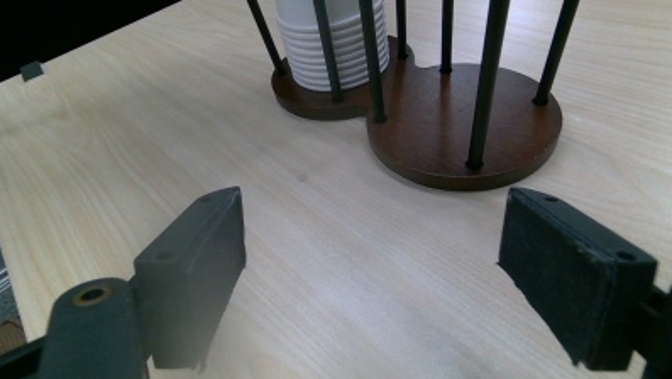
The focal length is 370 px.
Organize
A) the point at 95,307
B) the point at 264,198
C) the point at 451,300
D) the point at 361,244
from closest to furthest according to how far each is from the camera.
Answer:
the point at 95,307
the point at 451,300
the point at 361,244
the point at 264,198

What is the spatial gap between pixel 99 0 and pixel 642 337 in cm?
83.6

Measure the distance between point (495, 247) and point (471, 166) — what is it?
0.041 metres

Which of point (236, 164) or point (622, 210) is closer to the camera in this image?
point (622, 210)

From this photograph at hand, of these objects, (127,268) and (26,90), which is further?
(26,90)

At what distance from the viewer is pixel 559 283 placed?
7.7 centimetres

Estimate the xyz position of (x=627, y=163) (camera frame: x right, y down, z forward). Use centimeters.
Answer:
(14.4, -1.3, 17.9)

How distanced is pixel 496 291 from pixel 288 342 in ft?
0.284

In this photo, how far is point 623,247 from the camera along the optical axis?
67 millimetres

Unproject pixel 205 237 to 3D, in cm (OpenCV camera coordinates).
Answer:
(-2.5, 0.9, 7.1)

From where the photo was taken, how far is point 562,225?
0.077 m

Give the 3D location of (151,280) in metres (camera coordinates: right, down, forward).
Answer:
(-0.031, 0.015, 0.063)

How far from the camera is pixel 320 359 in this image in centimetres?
14.2

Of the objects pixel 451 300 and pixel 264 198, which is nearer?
pixel 451 300

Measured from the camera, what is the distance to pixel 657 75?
0.220m

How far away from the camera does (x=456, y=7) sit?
0.332 meters

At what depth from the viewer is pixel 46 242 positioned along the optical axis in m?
0.216

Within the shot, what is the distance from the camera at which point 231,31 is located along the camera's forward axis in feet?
1.273

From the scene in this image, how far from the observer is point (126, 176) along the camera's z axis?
0.246 metres

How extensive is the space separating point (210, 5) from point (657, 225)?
0.489 m

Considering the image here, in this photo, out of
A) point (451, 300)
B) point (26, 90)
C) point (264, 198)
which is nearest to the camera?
point (451, 300)

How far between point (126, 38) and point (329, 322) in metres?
0.442
